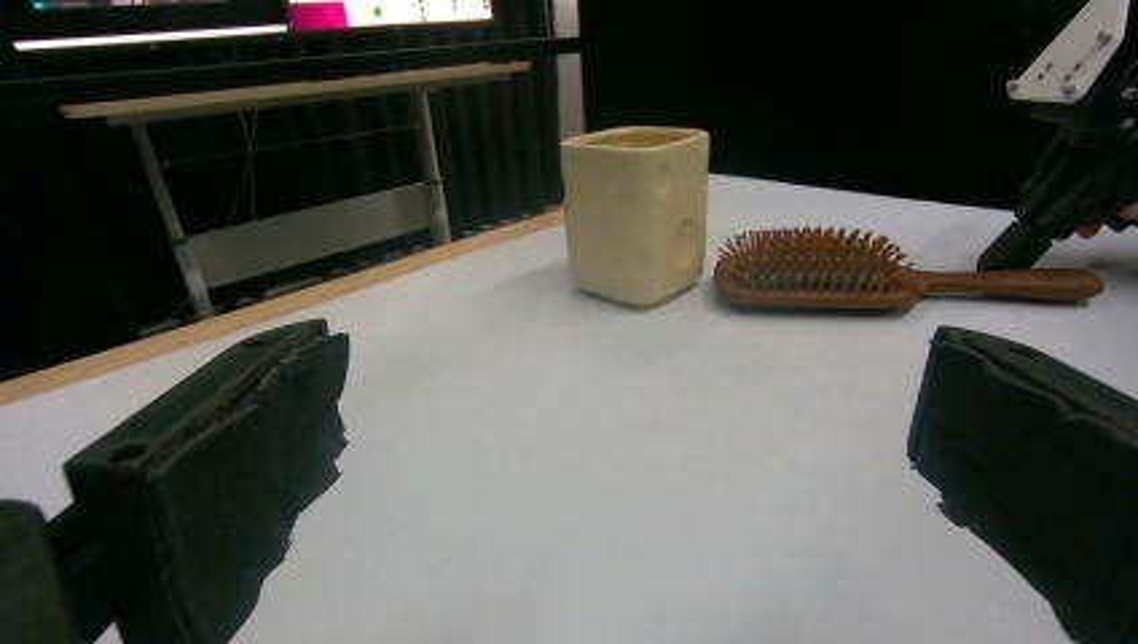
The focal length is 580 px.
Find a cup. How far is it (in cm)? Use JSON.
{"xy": [637, 210], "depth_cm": 37.0}
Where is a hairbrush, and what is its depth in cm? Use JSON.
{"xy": [860, 269], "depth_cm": 36.5}
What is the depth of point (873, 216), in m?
0.561
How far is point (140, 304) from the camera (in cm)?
165.7
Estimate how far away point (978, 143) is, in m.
1.101
